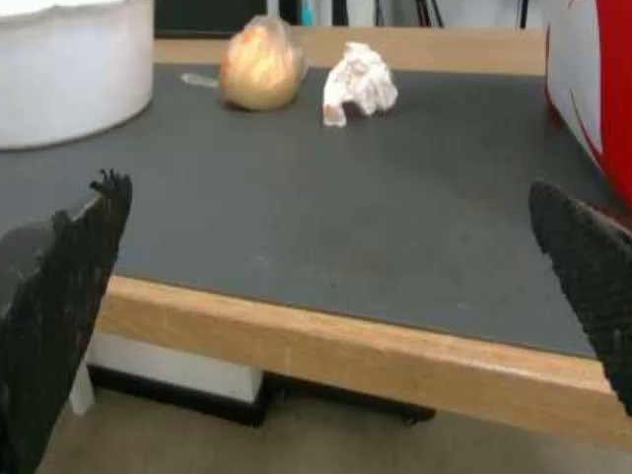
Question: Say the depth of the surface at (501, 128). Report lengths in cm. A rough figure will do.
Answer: 43

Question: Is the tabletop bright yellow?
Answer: No, the tabletop is dark grey with a wooden edge.

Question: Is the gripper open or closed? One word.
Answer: Open

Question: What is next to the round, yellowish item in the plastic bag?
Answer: A crumpled white tissue is next to it on the table.

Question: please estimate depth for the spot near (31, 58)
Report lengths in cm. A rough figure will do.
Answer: 38

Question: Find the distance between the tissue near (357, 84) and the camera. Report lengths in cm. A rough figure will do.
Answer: 45

